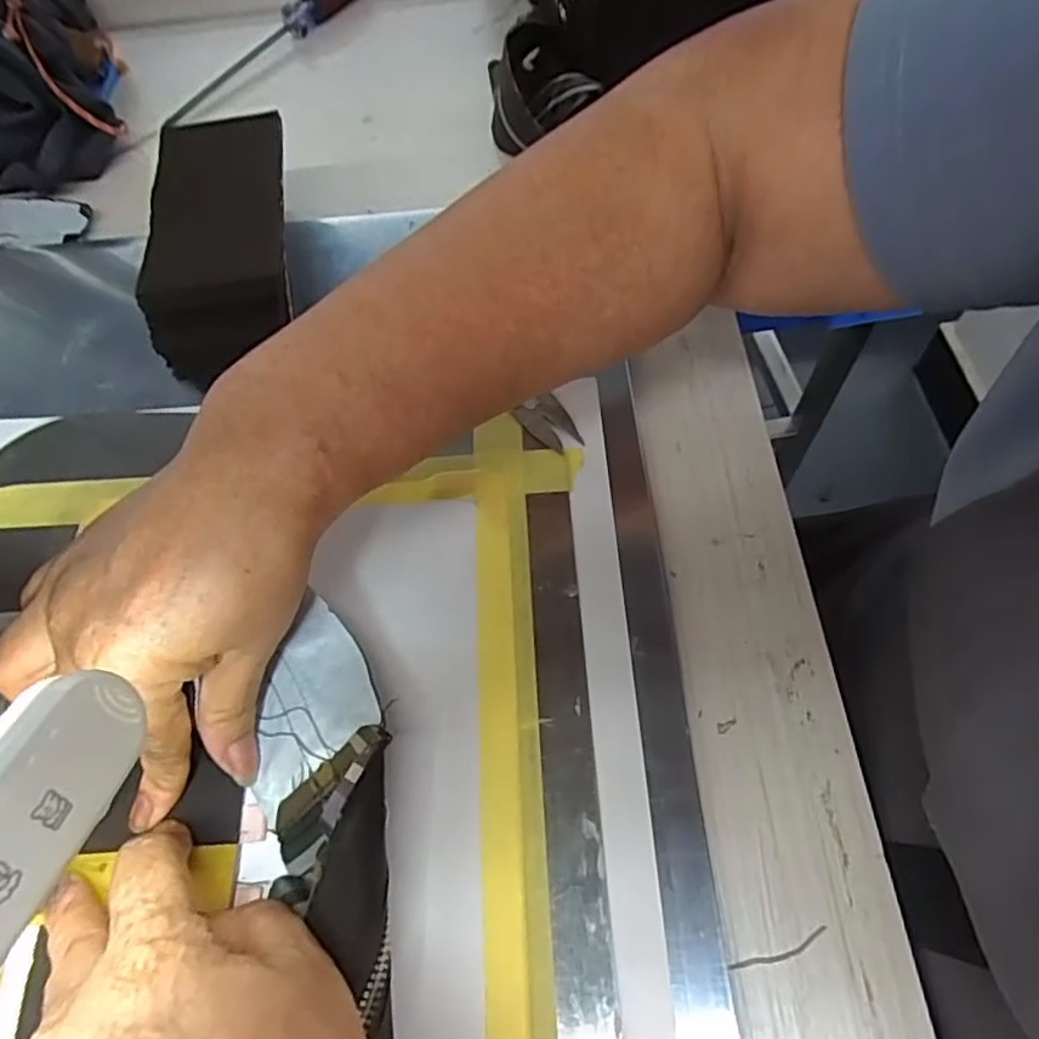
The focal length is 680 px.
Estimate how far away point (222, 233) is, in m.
0.367
